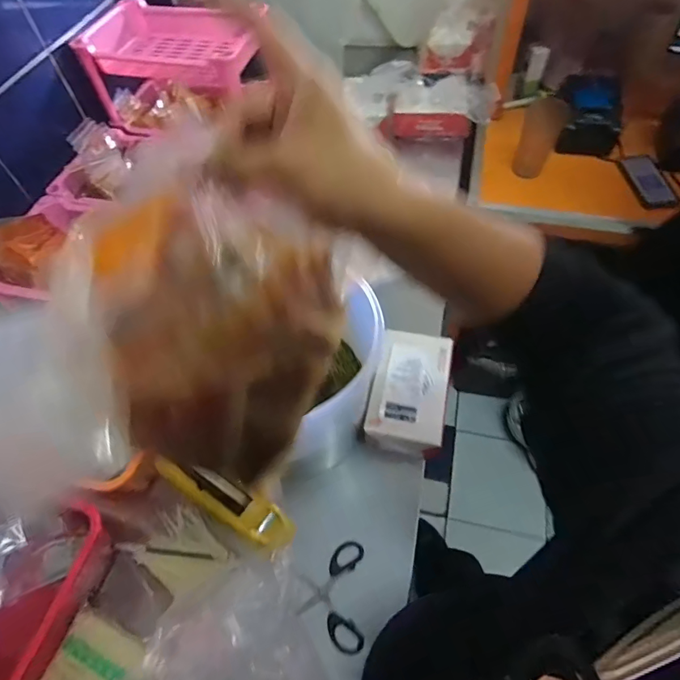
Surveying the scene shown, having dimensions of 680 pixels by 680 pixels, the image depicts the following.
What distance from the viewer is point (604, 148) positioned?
1062 millimetres

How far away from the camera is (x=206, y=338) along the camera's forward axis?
0.259 metres

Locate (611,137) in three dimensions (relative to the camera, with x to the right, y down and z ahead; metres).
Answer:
(0.628, -0.467, 1.031)

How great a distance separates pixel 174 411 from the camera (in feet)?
0.888

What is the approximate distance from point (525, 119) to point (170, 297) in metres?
1.067

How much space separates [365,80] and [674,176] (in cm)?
76.3

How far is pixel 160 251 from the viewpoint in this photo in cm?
26.2

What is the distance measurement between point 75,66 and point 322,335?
2.752 ft

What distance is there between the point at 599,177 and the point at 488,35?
0.538 meters

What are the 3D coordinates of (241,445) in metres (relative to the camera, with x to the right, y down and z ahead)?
(-0.064, 0.069, 0.292)

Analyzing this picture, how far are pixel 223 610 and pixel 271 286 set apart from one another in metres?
0.420

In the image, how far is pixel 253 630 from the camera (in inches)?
19.61

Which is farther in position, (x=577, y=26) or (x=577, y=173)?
(x=577, y=26)

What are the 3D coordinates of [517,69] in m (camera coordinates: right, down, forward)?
(0.459, -0.701, 1.155)

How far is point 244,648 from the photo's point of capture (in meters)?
0.522

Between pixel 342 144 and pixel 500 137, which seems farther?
pixel 500 137

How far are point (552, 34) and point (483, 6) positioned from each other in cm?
22.8

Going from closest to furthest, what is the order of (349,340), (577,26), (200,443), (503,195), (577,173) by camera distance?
(200,443) < (349,340) < (577,173) < (503,195) < (577,26)

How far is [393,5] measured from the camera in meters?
1.350

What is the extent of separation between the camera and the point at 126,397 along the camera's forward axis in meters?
0.270

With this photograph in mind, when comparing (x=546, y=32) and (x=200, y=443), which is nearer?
(x=200, y=443)

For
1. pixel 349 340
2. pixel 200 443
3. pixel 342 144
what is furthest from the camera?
pixel 349 340

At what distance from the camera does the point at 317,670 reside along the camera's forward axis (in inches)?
20.07
